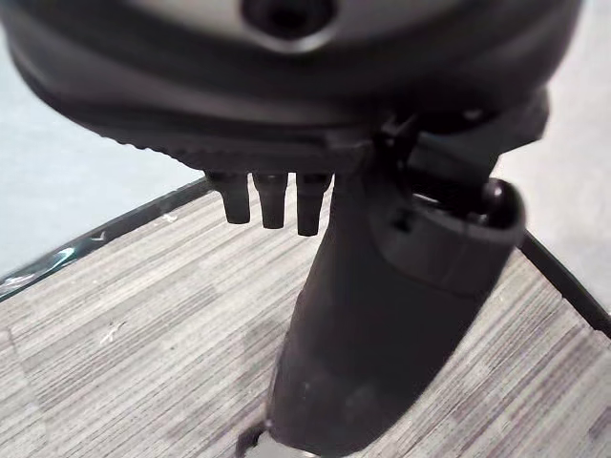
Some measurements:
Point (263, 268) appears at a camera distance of 67cm.
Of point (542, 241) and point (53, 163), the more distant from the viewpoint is point (542, 241).
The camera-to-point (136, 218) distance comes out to 67cm.
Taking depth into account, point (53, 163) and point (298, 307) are 56cm apart.
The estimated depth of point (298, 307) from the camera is 11cm.
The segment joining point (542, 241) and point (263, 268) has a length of 71cm.
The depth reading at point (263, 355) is 60cm.
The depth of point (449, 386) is 61cm.
